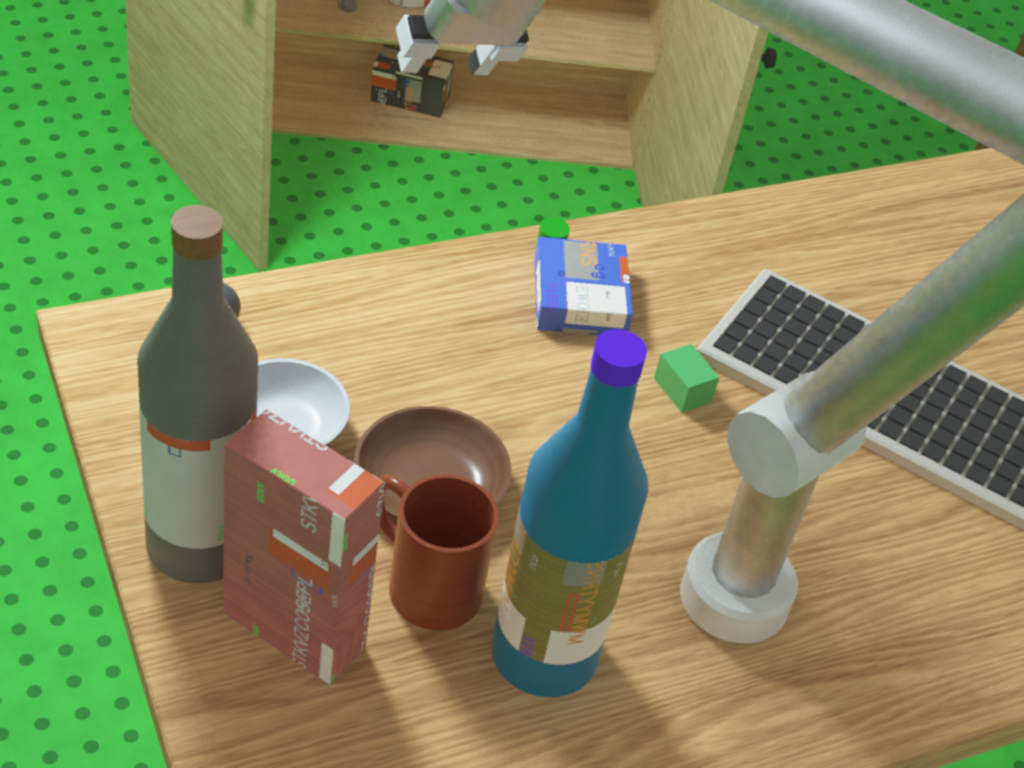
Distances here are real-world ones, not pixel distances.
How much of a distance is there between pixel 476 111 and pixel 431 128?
3.73 inches

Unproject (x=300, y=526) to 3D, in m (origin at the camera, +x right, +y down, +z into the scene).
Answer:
(-0.131, 0.088, 1.017)

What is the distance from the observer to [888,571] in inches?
48.97

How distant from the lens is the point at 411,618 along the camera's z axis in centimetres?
115.0

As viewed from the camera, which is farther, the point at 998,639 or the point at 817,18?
the point at 998,639

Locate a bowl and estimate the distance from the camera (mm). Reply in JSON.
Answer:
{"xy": [433, 450], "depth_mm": 1263}

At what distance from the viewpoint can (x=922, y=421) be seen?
4.384 ft

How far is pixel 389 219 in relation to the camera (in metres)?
2.554

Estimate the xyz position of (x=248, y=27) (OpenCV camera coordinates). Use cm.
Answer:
(-34.7, -46.9, 216.8)

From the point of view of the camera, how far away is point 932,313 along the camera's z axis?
0.909 meters

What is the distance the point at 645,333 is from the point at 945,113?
561mm

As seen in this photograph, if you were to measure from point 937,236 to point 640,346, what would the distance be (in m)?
0.685

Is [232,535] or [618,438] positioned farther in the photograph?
[232,535]

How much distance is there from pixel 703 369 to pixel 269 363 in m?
0.346

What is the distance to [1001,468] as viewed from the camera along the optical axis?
131.1 cm

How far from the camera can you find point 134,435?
1240 millimetres

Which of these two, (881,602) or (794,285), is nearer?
(881,602)

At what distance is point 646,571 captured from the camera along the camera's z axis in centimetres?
121.3
